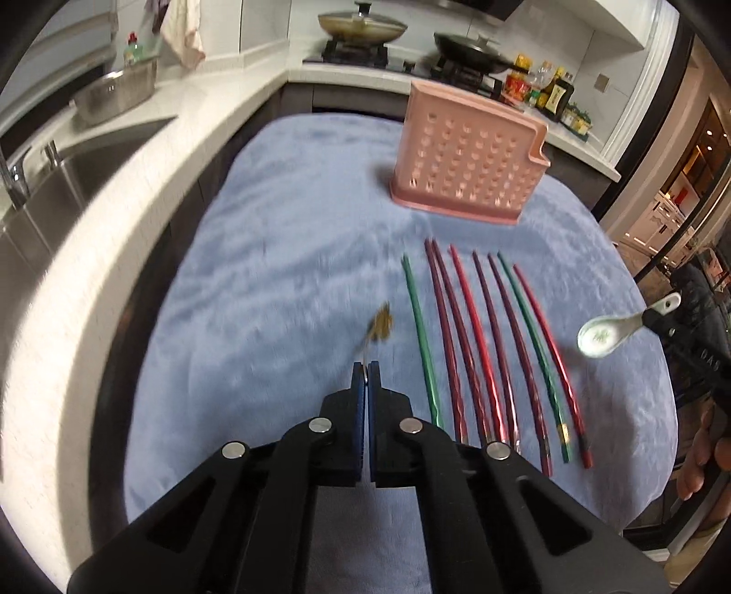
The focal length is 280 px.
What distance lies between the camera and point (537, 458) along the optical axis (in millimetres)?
175

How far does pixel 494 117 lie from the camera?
0.220m

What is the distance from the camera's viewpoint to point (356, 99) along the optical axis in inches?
25.91

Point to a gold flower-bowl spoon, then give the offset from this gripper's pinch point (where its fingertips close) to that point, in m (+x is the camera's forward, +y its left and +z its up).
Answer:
(381, 326), offset (0.093, -0.012, 0.011)

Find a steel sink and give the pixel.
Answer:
(60, 182)

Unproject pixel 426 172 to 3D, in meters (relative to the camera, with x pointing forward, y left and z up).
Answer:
(0.288, -0.067, 0.138)

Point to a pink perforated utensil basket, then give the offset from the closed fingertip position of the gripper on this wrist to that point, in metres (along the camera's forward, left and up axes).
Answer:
(470, 154), offset (0.131, -0.113, 0.188)

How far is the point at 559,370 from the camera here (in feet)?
0.735

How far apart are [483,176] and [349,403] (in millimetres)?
298

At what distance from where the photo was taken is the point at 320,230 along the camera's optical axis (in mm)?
278

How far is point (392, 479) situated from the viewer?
0.216ft

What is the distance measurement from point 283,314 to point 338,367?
2.37 inches

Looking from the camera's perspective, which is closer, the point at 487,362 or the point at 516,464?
the point at 516,464

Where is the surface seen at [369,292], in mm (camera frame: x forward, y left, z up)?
(241, -3, 4)

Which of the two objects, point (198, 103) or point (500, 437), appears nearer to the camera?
point (500, 437)

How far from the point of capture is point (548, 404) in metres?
0.205

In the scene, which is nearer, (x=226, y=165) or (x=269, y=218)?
(x=269, y=218)

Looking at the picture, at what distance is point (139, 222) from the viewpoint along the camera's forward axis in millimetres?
193

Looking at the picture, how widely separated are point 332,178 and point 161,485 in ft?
1.205

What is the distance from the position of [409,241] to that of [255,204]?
178mm
